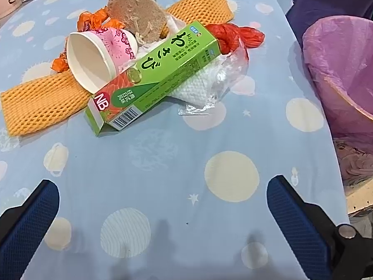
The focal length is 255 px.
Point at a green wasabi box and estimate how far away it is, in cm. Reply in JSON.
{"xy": [156, 76], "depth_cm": 26.4}
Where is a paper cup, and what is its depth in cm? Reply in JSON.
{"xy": [98, 59], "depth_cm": 28.7}
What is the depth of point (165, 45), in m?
0.274
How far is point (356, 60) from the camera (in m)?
0.350
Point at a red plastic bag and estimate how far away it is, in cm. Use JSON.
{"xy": [238, 37], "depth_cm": 30.3}
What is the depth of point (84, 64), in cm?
30.4
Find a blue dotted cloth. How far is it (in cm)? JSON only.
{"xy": [118, 167], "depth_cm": 25.2}
